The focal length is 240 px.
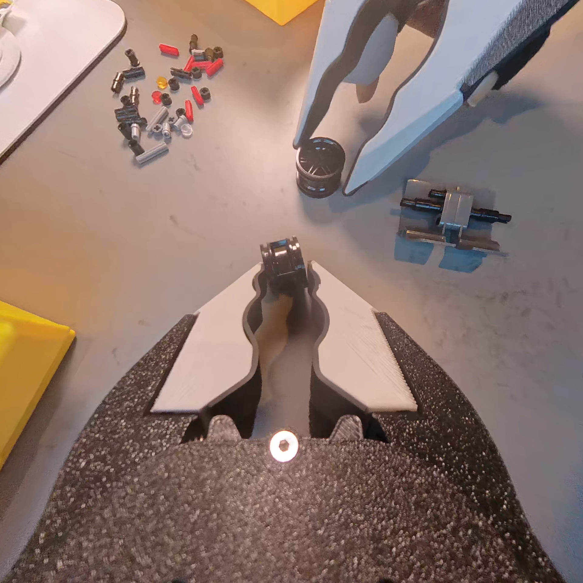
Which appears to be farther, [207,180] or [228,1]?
[228,1]

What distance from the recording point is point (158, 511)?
4.3 centimetres

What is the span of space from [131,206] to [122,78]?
0.376 feet

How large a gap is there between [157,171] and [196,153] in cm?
3.0

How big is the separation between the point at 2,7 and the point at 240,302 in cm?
34.1

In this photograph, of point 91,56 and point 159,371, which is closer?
point 159,371

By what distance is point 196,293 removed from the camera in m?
0.154

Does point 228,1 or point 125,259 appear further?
point 228,1

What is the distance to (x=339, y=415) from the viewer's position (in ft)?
0.235

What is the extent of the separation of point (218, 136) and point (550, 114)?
24.2cm

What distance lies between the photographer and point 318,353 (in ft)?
0.263

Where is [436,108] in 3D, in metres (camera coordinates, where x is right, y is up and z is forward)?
(0.065, 0.082, 0.109)

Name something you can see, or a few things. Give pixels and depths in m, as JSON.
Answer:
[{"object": "white board", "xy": [47, 63], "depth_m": 0.198}, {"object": "black wheel hub", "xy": [283, 259], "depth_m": 0.129}, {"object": "small grey axle assembly", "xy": [451, 220], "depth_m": 0.147}, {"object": "grey counter", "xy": [158, 236], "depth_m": 0.164}]

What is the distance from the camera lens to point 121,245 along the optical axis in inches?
6.43

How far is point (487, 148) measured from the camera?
0.172 meters

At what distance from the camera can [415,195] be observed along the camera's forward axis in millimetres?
161

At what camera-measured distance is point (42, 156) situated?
0.182 m

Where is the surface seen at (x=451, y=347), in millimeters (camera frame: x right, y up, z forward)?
(93, -33, 141)
